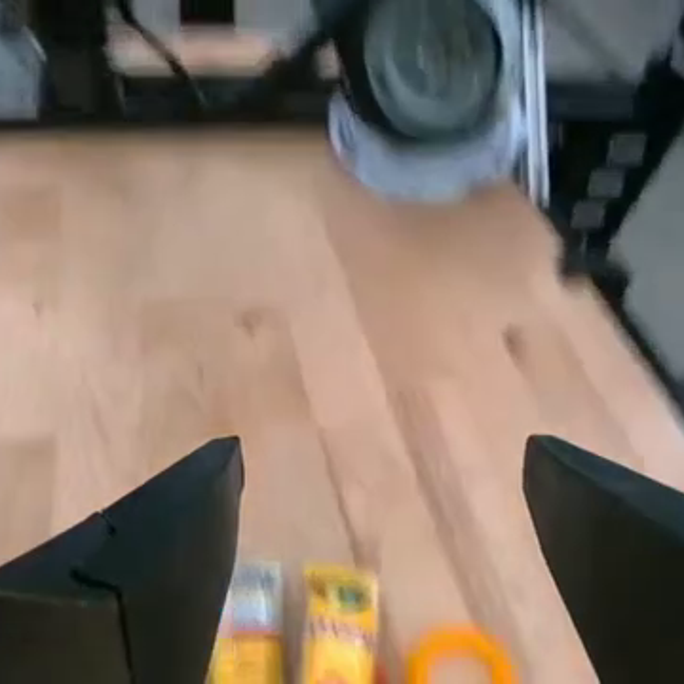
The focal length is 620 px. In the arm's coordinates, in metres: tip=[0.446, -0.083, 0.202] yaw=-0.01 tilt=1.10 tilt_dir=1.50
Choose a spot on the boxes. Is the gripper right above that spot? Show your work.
Boxes: at (314, 629)
Where the gripper would land: below the image
Gap right in the image ~ 0.005 m
Gap up in the image ~ 0.026 m
Image right, in the arm's axes = (cos(yaw), sin(yaw)) = (cos(-0.01), sin(-0.01)) = (1.000, -0.010)
Image up, in the arm's axes = (-sin(yaw), cos(yaw)) = (0.010, 1.000)
Move = gap right * image right + gap up * image up = 0.005 * (1.000, -0.010) + 0.026 * (0.010, 1.000) = (0.005, 0.026) m
Target = tip + move = (0.446, -0.083) + (0.005, 0.026) = (0.451, -0.057) m
Length of the move = sqrt(0.005**2 + 0.026**2) = 0.026 m
Lined up (within 0.02 m)? 0.026 >= 0.02, so no
